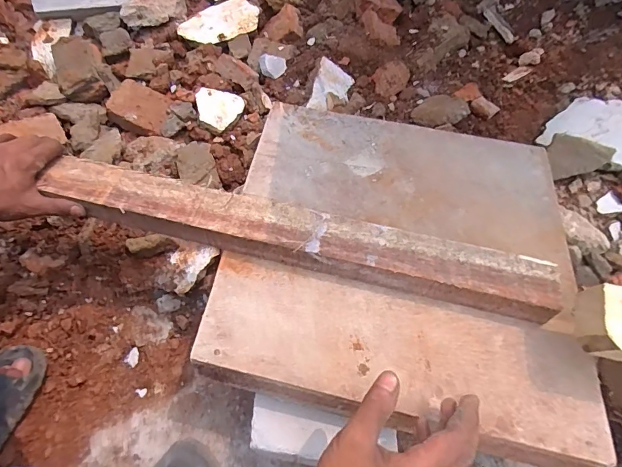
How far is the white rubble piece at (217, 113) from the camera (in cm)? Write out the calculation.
Edge pixels: (196, 105), (245, 105)
Physical size ≈ 8.9 cm
Size in pixels = 245 − 196 = 49 px
Focal length ≈ 410 px
Depth = focal length × physical size / size in pixels = 410 × 8.9 / 49 = 74.5 cm
